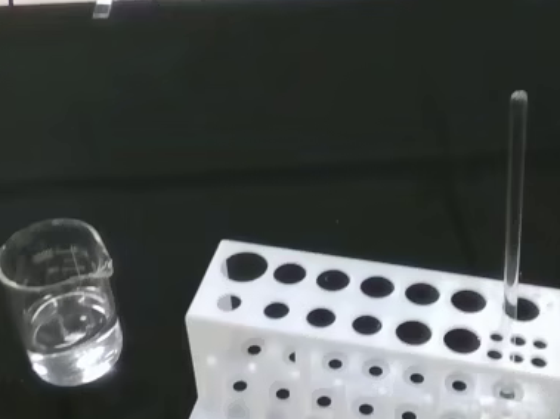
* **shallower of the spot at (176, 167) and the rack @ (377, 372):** The rack @ (377, 372).
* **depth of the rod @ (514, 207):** 483 mm.
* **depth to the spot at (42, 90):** 917 mm.
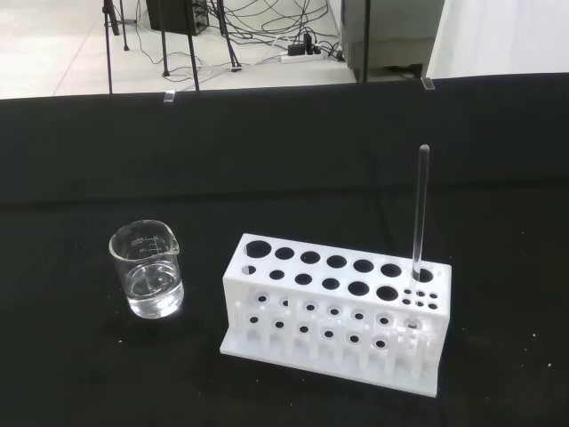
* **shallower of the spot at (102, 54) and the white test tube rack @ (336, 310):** The white test tube rack @ (336, 310).
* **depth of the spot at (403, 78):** 2811 mm.
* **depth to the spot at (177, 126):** 958 mm.
